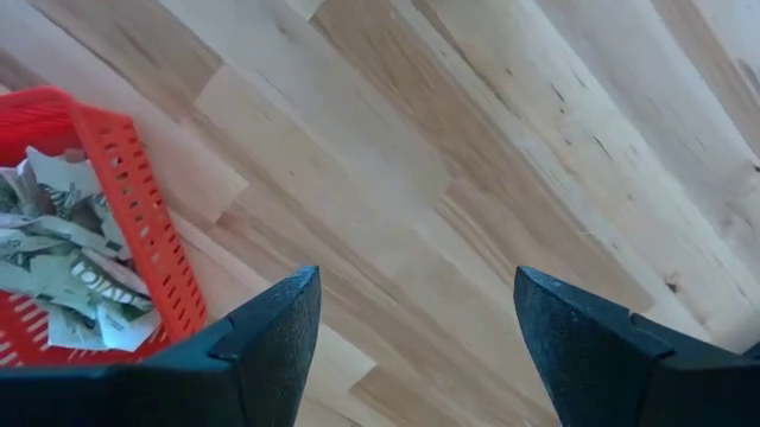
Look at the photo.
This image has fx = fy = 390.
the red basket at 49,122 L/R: left
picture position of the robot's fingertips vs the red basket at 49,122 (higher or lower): lower
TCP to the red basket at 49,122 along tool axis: 9.0 cm
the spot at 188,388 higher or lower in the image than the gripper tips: lower
